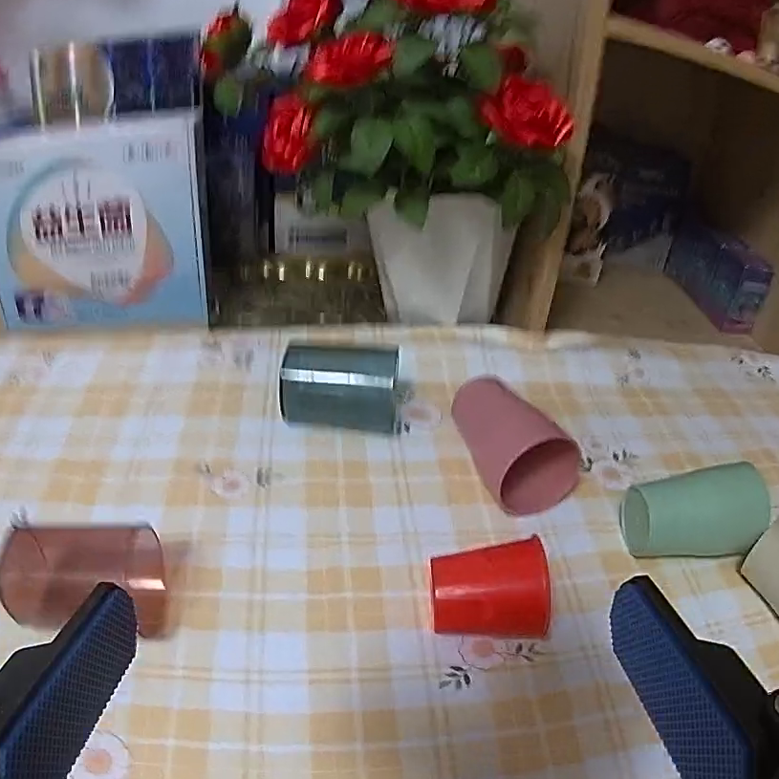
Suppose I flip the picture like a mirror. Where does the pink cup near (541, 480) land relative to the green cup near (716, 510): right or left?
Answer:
right
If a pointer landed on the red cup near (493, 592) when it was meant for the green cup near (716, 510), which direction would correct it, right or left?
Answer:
right
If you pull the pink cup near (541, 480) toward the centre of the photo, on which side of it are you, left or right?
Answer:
left
